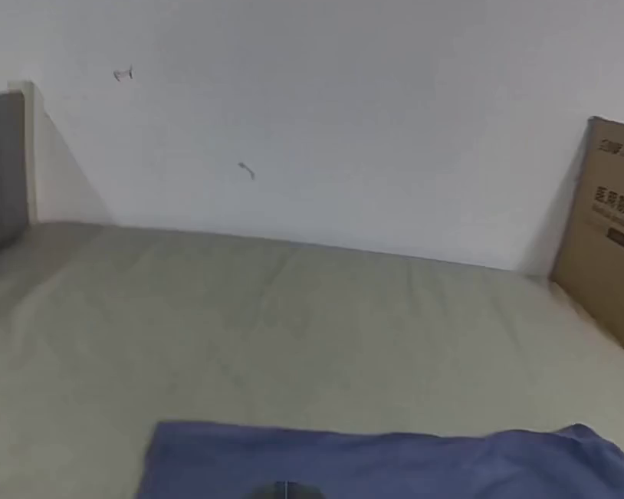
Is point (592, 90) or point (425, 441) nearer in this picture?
point (425, 441)

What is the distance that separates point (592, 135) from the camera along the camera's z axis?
1.074 metres

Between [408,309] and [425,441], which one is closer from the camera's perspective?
[425,441]

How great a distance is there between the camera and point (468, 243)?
1.185 meters

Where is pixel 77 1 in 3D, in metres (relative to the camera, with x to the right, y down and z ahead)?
(-0.579, -0.649, 0.897)

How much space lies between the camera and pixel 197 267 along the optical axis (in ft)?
2.880

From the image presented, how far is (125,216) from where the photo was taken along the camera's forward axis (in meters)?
1.098

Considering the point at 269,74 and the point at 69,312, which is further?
the point at 269,74

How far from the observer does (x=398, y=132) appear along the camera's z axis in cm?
107.4

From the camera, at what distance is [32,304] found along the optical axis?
63.1 centimetres

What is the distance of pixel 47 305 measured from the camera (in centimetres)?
63.5

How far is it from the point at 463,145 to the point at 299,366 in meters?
0.782

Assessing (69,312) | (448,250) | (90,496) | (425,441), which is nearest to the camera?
(90,496)

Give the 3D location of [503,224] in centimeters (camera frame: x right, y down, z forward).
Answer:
(54.4, -8.1, 117.3)

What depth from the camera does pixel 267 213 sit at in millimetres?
1123

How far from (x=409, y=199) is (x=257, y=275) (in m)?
0.484

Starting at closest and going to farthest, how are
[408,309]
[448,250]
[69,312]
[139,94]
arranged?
[69,312] < [408,309] < [139,94] < [448,250]

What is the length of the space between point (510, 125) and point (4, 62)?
53.63 inches

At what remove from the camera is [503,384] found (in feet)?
2.038

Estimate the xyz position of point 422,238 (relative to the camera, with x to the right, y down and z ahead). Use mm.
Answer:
(300, -35, 1171)

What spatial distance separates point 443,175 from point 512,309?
1.307ft

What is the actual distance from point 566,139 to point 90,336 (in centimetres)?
125.1

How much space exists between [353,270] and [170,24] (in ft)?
2.436
